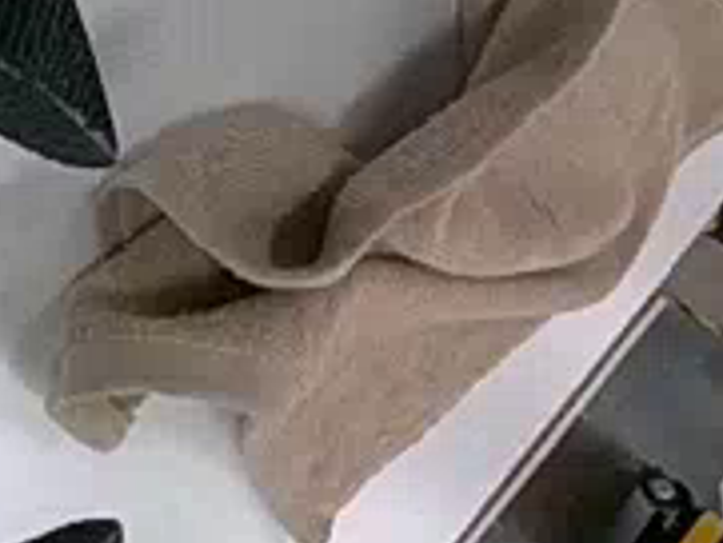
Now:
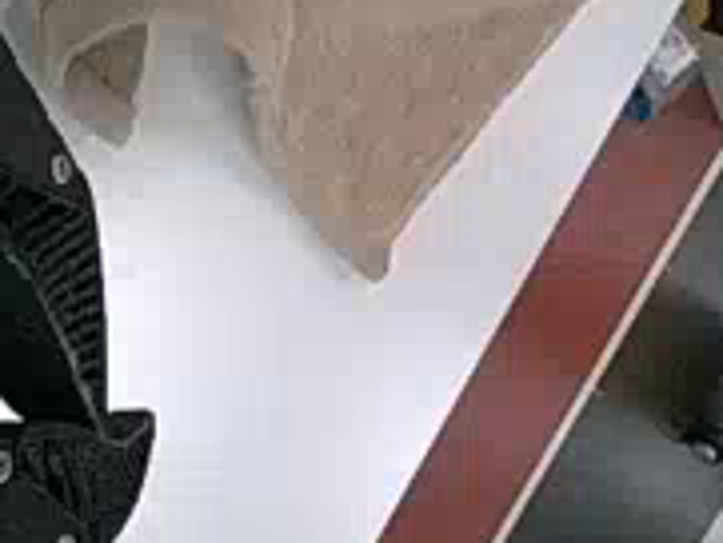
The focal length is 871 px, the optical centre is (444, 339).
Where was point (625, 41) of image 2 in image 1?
[593, 331]
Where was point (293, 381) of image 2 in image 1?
out of view
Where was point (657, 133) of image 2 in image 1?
hidden
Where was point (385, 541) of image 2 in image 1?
out of view
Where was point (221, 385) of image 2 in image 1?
out of view
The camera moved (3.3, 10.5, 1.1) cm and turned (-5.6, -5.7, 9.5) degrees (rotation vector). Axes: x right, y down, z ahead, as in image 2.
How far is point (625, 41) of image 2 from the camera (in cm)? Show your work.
In image 1: (593, 331)
Lens distortion: small
Without the rotation = (593, 331) rotated by (5.6, 5.7, -9.5) degrees = (674, 212)
Shift in y = 212 − 41 = 171 px
Pixels from centre = 212 − 339 = -127 px
Depth = (focal length × move down − pixels from centre × move ahead) / shift = (871 × 10.5 − (-127) × 1.1) / 171 = (9145.5 − (-139.7)) / 171 = 9285.2 / 171 = 54.3 cm
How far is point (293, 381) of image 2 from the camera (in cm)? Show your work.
In image 1: out of view, so can't triangulate
Depth by eye ≈ 44.5 cm
